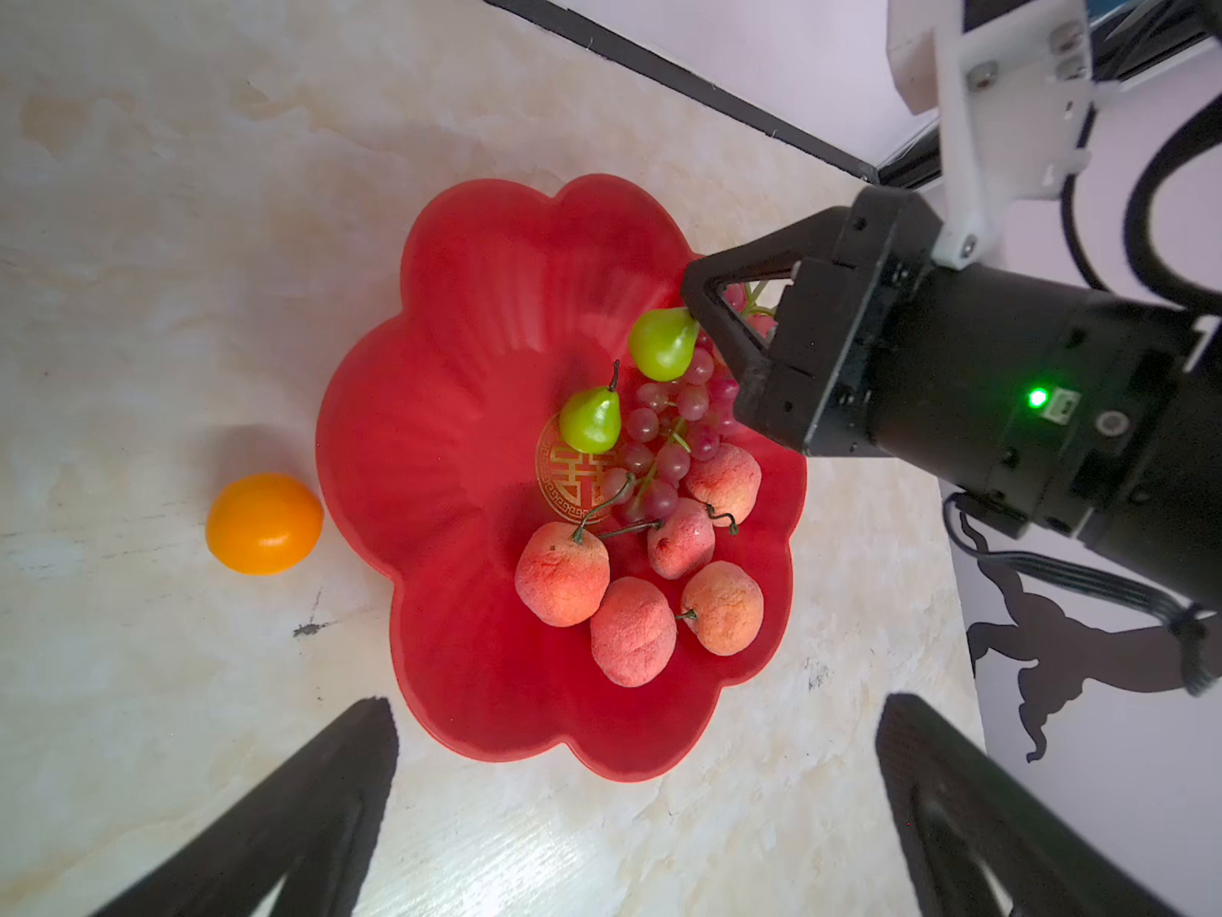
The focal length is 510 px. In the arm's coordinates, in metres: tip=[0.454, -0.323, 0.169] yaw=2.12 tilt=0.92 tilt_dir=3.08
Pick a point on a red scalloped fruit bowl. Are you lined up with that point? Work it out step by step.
Red scalloped fruit bowl: at (530, 275)
Going straight down, the gripper lands at: (437, 658)
Offset right in the picture: about 0.034 m
Offset up in the picture: about 0.156 m
Picture right, in the arm's axes = (cos(yaw), sin(yaw)) = (cos(2.12), sin(2.12)) = (-0.522, 0.853)
Picture up, in the arm's axes = (-sin(yaw), cos(yaw)) = (-0.853, -0.522)
Move = offset right * picture right + offset up * picture up = 0.034 * (-0.522, 0.853) + 0.156 * (-0.853, -0.522) = (-0.151, -0.052) m
Target = tip + move = (0.454, -0.323) + (-0.151, -0.052) = (0.303, -0.375) m
Distance to move = sqrt((-0.151)^2 + (-0.052)^2) = 0.160 m
Lined up (within 0.02 m)? 0.160 >= 0.02, so no
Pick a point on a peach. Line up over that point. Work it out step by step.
Peach: at (632, 628)
Going straight down, the gripper lands at: (437, 658)
Offset right in the picture: about 0.085 m
Offset up in the picture: about 0.004 m
Picture right, in the arm's axes = (cos(yaw), sin(yaw)) = (cos(2.12), sin(2.12)) = (-0.522, 0.853)
Picture up, in the arm's axes = (-sin(yaw), cos(yaw)) = (-0.853, -0.522)
Move = offset right * picture right + offset up * picture up = 0.085 * (-0.522, 0.853) + 0.004 * (-0.853, -0.522) = (-0.048, 0.070) m
Target = tip + move = (0.454, -0.323) + (-0.048, 0.070) = (0.406, -0.253) m
Distance to move = sqrt((-0.048)^2 + 0.070^2) = 0.085 m
Already lined up (within 0.02 m)? 0.085 >= 0.02, so no
